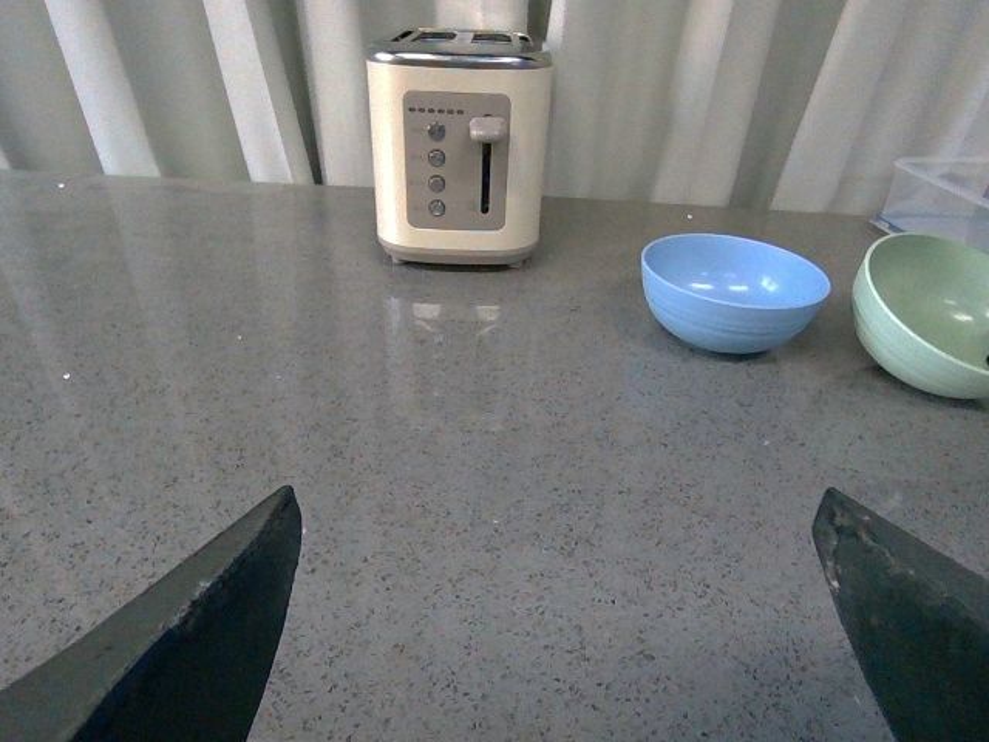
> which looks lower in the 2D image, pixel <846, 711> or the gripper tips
pixel <846, 711>
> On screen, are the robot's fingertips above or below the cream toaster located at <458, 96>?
below
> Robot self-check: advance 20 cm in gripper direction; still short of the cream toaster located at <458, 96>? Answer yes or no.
yes
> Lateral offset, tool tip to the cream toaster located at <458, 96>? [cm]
3.6 cm left
